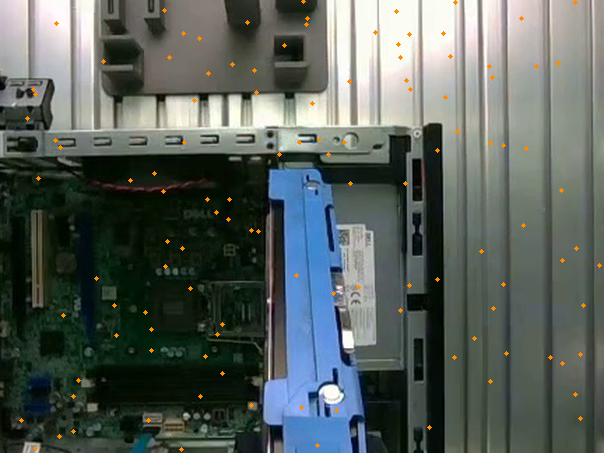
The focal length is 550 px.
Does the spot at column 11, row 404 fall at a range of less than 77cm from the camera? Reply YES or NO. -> YES
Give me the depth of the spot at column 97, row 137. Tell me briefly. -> The depth is 33.7cm.
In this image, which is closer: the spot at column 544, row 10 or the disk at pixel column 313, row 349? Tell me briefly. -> The disk at pixel column 313, row 349 is closest.
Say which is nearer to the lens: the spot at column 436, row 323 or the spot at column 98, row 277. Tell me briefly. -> The closer one is the spot at column 436, row 323.
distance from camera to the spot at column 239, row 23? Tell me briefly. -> It's 51.1cm away.
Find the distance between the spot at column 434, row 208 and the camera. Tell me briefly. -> The spot at column 434, row 208 sits about 34.6cm away.
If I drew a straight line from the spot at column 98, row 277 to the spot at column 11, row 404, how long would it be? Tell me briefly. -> 14.0cm
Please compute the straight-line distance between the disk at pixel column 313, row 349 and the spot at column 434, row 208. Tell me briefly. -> Close to 21.3cm.
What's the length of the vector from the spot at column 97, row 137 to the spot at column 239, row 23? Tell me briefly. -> Best guess: 22.9cm.
